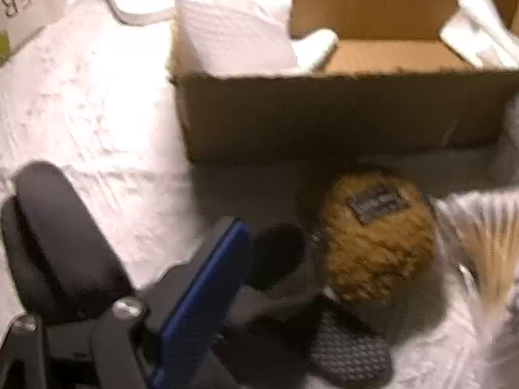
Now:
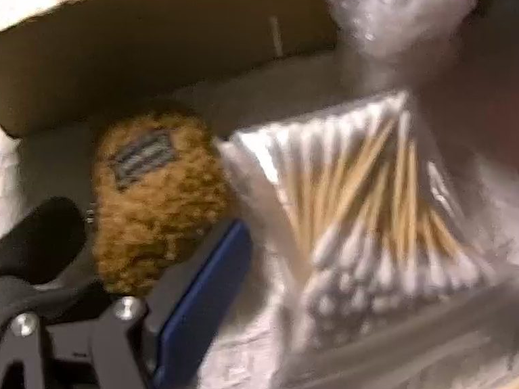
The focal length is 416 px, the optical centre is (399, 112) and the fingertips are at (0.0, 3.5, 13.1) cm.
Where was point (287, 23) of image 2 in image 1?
[460, 124]
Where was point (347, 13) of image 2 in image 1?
out of view
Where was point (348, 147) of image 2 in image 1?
out of view
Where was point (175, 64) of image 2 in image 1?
[364, 137]
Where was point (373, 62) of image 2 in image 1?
out of view
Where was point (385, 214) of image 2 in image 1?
out of view
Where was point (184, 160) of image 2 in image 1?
[414, 208]
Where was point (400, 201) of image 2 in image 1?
out of view
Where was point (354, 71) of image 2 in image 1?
[507, 166]
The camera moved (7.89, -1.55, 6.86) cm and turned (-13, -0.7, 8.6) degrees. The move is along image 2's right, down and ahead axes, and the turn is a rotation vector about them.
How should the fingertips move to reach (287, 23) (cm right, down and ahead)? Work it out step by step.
Match in image 1: (460, 124)
Lens distortion: small
With the camera's turn undone = (460, 124) rotated by (13, 0.7, -8.6) degrees = (461, 19)
Shift in x = 461 - 287 = 174 px
Pixels from centre = 461 - 399 = 62 px
Depth = (focal length * move right - pixels from centre * move ahead) / shift = (416 * 7.89 - 62 * 6.86) / 174 = (3282.24 - 425.32) / 174 = 2856.92 / 174 = 16.4 cm
Right of the camera ~ -4.6 cm
Down from the camera ~ -3.7 cm
From the fingertips = (right, down, depth) - fingertips = (-4.6, -3.7, 16.4) - (0.0, 3.5, 13.1) = (-4.6, -7.2, 3.3) cm
Between the fingers? no
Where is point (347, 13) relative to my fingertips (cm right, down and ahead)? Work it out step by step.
Match in image 1: out of view, so can't triangulate
Depth by eye ~ 13.1 cm
Right of the camera = (x - centre x) * depth / focal length = (347 - 399) * 13.1 / 416 = -1.6 cm
Down from the camera = (y - centre y) * depth / focal length = (13 - 112) * 13.1 / 416 = -3.1 cm
From the fingertips = (right, down, depth) - fingertips = (-1.6, -3.1, 13.1) - (0.0, 3.5, 13.1) = (-1.6, -6.6, 0.0) cm
Between the fingers? no
